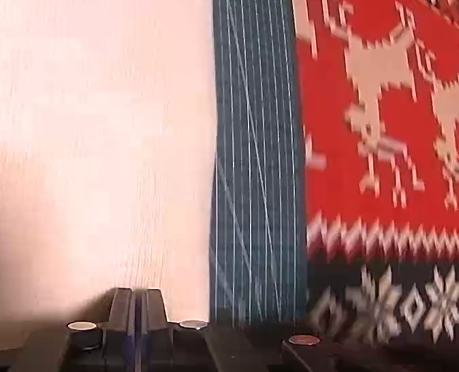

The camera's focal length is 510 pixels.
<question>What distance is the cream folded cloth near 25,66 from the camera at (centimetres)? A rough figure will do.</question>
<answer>14</answer>
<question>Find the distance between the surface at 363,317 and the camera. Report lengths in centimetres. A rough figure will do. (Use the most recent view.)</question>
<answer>31</answer>
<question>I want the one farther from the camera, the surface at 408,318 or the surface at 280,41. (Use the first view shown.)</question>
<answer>surface at 408,318</answer>
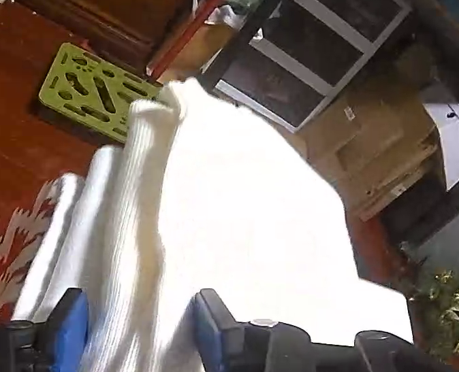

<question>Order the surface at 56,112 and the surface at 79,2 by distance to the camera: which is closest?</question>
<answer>surface at 56,112</answer>
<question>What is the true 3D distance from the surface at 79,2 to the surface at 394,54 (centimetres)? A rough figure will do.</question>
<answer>108</answer>
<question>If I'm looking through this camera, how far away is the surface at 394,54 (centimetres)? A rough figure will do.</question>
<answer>171</answer>
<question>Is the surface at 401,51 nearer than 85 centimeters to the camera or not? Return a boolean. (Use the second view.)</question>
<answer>False</answer>
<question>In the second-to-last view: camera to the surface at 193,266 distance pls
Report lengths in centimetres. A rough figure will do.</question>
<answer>18</answer>
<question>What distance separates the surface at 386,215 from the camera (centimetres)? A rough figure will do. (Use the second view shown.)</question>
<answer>188</answer>
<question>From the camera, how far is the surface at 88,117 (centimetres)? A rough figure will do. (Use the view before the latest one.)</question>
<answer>16</answer>
